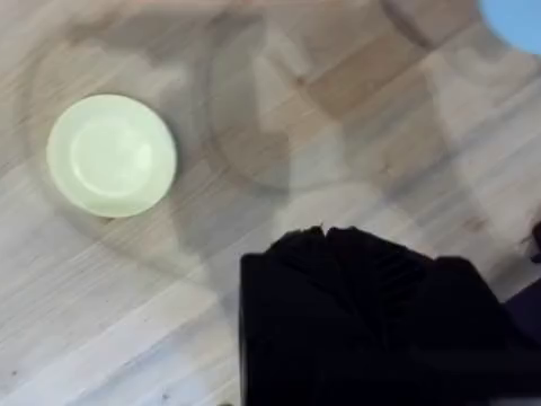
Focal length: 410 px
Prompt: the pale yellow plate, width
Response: 11.5 centimeters

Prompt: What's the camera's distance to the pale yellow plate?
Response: 38.4 centimeters

